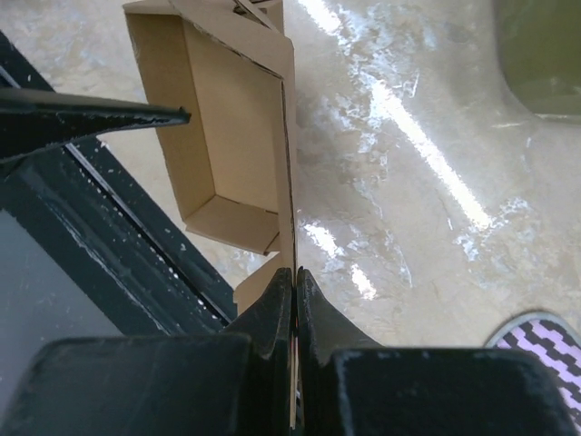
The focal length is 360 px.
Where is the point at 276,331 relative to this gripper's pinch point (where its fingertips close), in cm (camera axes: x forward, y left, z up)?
(-7.1, 0.3, -0.6)

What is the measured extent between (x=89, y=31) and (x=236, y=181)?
216 millimetres

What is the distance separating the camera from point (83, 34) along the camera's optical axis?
35.3cm

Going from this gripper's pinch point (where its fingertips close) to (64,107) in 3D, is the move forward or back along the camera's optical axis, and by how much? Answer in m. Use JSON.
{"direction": "back", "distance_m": 0.033}

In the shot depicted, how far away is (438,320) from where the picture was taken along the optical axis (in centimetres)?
37.8

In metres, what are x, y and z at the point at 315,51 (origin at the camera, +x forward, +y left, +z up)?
(0.325, -0.016, 0.158)

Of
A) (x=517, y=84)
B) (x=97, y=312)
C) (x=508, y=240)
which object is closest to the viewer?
(x=517, y=84)

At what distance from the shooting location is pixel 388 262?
369 mm

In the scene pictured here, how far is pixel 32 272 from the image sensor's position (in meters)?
0.432

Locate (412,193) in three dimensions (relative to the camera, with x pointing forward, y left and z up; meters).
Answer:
(0.347, -0.112, 0.030)

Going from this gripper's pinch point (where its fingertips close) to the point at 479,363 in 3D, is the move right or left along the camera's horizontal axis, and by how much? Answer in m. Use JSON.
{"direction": "right", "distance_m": 0.018}

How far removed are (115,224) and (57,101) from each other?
309mm

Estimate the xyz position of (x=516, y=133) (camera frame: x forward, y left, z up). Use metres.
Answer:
(0.318, -0.197, 0.081)

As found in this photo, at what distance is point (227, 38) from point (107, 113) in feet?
0.184

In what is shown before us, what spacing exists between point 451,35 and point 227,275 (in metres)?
0.321

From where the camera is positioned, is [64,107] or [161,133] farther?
[161,133]

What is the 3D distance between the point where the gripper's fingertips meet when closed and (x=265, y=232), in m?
0.168

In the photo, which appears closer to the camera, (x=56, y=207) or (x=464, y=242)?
(x=464, y=242)

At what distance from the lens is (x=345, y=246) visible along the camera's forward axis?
37.2 cm

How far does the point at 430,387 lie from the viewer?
0.100 feet

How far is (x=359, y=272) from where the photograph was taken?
14.86 inches

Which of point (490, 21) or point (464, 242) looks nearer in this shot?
point (490, 21)

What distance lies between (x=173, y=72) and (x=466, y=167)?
26.7 cm

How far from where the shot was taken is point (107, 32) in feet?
1.144

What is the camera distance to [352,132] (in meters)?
0.340

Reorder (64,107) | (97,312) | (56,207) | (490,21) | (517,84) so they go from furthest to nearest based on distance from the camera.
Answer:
(97,312) → (56,207) → (490,21) → (517,84) → (64,107)

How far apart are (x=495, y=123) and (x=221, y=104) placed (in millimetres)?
242
